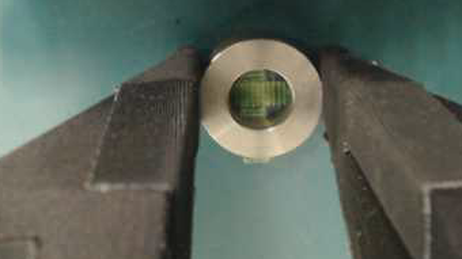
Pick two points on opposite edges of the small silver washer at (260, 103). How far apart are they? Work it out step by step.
Real size ≈ 2.4 cm
Opposite edges: (260, 40), (260, 160)
Apparent size = 160 - 40 = 120 px
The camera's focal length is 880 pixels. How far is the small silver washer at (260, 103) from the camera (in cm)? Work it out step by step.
Depth = focal length × real size / apparent size = 880 × 2.4 / 120 = 17.6 cm
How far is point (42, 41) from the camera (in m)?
0.169
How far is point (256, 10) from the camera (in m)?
0.166
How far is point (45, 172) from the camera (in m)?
0.098
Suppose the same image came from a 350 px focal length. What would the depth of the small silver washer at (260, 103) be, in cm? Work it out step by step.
Depth = focal length × real size / apparent size = 350 × 2.4 / 120 = 7.0 cm
